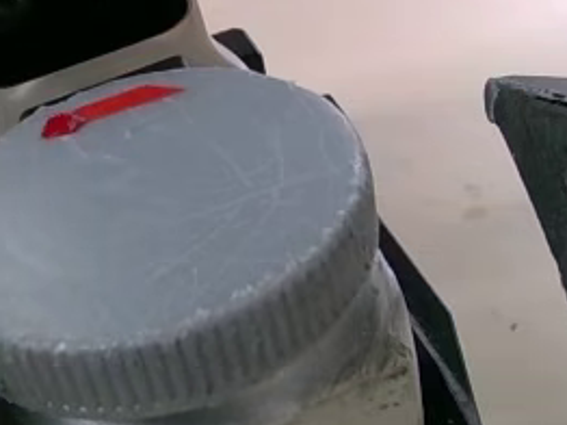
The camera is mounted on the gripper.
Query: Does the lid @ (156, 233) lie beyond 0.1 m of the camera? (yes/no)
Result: No.
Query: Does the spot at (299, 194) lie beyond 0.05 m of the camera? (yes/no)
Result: Yes.
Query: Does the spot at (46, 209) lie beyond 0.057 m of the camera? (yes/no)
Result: Yes.
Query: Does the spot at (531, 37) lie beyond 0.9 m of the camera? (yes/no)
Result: No.
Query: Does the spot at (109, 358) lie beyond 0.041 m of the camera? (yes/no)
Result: Yes.
